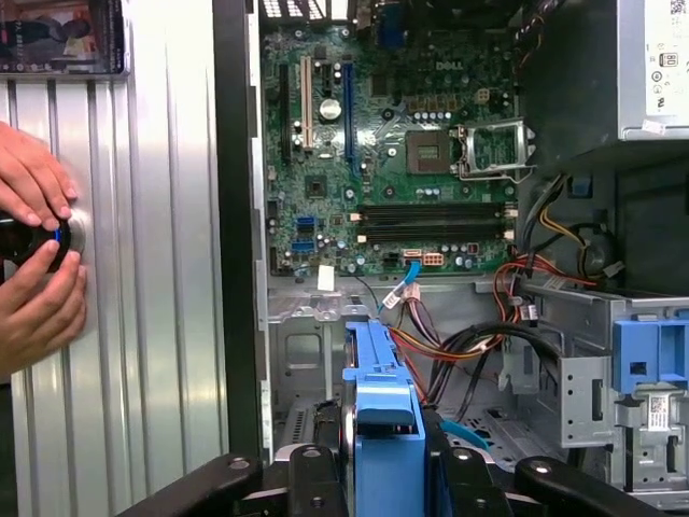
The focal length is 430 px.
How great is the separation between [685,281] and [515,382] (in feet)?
0.532

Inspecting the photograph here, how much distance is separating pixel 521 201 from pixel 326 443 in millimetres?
371

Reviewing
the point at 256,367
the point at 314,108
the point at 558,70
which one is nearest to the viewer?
the point at 256,367

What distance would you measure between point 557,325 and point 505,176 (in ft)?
0.481

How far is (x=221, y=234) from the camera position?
25.8cm

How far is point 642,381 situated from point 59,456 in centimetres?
52.3

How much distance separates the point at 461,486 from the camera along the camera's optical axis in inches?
3.71

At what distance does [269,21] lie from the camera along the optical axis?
39.8cm

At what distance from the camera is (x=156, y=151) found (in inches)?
16.71

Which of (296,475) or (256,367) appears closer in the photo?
(296,475)

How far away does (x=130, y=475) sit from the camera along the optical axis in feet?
1.428

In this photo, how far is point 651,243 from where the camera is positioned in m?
0.383

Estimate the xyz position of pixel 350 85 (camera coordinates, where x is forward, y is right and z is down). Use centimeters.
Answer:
(40.5, 0.6, -17.0)

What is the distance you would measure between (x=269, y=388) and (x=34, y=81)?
39.5cm

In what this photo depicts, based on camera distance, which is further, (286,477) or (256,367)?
(256,367)

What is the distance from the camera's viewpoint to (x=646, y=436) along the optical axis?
281 mm

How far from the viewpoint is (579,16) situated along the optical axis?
314 millimetres

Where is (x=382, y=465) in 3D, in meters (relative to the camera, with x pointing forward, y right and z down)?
(0.124, 0.011, 0.059)

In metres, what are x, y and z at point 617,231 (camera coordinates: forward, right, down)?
(0.426, 0.276, -0.033)

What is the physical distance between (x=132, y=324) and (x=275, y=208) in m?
0.189

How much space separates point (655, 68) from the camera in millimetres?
275

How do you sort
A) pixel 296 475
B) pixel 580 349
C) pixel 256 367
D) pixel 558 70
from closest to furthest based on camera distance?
pixel 296 475, pixel 256 367, pixel 580 349, pixel 558 70

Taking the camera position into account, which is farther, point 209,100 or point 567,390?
point 209,100
